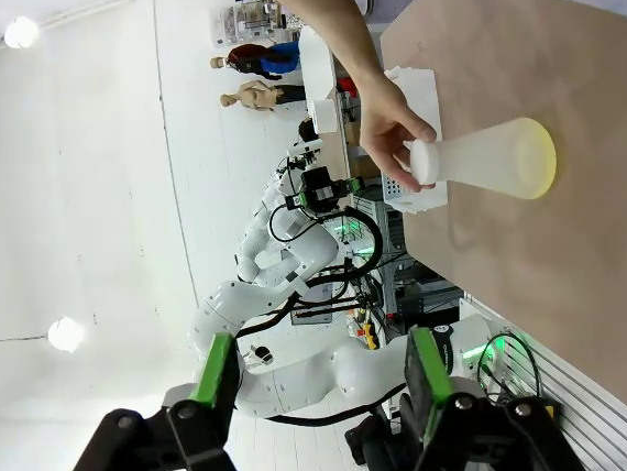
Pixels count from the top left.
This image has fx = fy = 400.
> Please report the distance between the lens and the ceiling at (85, 170).
1: 13.0 ft
2: 7.4 ft
1
> Checking: how far is the spot at (193, 220) from my camera right now?
1: 14.0 ft
2: 29.6 ft
1
> Check the photo: how much farther is the spot at (149, 171) than the spot at (391, 303)?
1: 14.5 ft
2: 6.7 ft
3: 3.1 ft
4: 31.4 ft
2
> quick q: the round lamp at (20, 31) farther from cam than the spot at (400, 430)?
1: No
2: Yes
2
> whats closer to the camera the spot at (18, 163) or the spot at (344, 451)
1: the spot at (344, 451)
2: the spot at (18, 163)
1
> What is the distance between the camera and the spot at (521, 260)?
1: 2.9 ft
2: 1.7 ft
2
